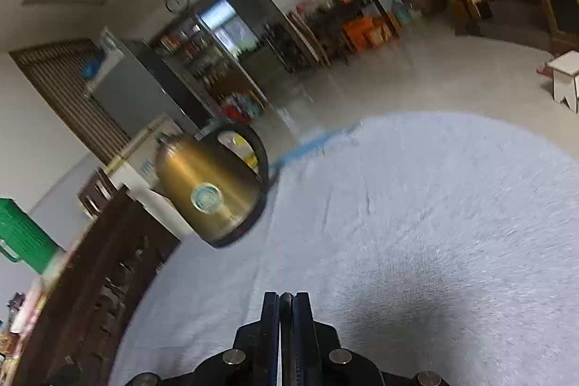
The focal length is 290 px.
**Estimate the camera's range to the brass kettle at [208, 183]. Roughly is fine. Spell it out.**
nineteen inches

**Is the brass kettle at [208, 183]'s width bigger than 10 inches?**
no

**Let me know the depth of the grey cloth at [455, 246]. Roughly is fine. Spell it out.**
ten inches

